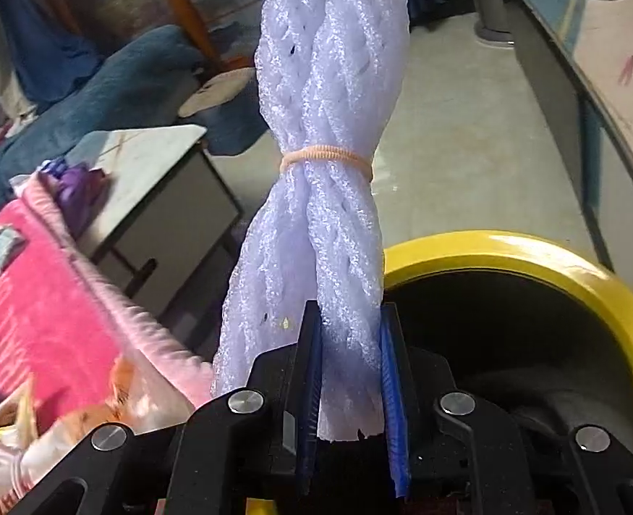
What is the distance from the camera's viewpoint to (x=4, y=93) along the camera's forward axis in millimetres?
1978

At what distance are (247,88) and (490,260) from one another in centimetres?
147.0

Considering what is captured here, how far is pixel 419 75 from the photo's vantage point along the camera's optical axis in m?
1.529

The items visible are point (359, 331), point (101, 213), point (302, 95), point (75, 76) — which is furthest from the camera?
point (75, 76)

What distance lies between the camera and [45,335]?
36.0 cm

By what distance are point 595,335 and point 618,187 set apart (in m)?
0.331

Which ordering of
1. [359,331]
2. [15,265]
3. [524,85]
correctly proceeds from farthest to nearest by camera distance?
[524,85] → [15,265] → [359,331]

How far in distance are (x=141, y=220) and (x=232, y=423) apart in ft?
2.786

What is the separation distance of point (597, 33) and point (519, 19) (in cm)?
33.4

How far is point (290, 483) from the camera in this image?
6.8 centimetres

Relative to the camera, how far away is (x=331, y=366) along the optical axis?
0.112m

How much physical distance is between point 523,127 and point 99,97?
161.6 cm

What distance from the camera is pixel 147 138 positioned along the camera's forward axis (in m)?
0.984

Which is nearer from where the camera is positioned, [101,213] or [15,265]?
[15,265]

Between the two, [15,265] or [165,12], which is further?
[165,12]

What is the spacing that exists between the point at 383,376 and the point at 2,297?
21.79 inches

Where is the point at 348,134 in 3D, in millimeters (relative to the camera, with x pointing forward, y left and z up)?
(125, -9, 36)

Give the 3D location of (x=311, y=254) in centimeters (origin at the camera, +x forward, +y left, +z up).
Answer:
(12.4, 0.1, 0.1)

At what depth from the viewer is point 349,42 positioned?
0.396 feet

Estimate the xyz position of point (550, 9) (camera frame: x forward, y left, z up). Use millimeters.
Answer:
(638, -427, 447)

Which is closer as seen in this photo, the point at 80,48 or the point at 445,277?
the point at 445,277

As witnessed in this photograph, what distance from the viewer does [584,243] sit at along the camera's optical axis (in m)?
0.809

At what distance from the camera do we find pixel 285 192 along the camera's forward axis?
12.9cm
